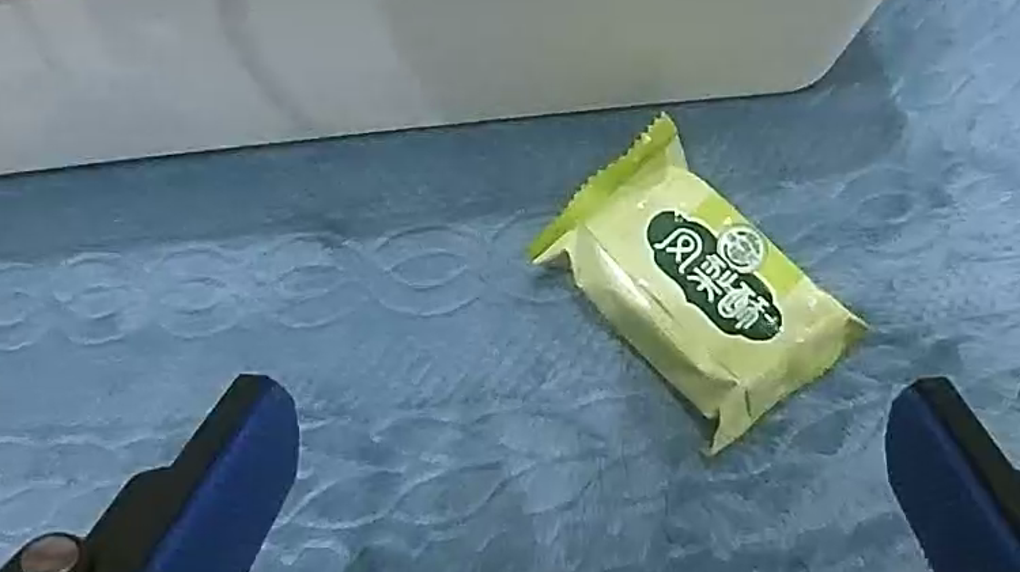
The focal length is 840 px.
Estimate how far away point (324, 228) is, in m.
0.199
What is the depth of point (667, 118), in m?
0.206
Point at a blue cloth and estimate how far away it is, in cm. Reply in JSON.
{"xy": [178, 330], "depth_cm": 18.4}
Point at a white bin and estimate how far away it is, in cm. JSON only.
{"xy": [344, 46], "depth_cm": 17.1}
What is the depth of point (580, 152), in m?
0.212
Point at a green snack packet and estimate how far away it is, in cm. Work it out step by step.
Location: (698, 283)
Edges: (591, 177), (793, 393)
Span in pixels = sqrt((793 - 591)**2 + (393 - 177)**2) = 296 px
Actual span ~ 6.9 cm
Depth = focal length * actual span / span in pixels = 840 * 6.9 / 296 = 19.6 cm
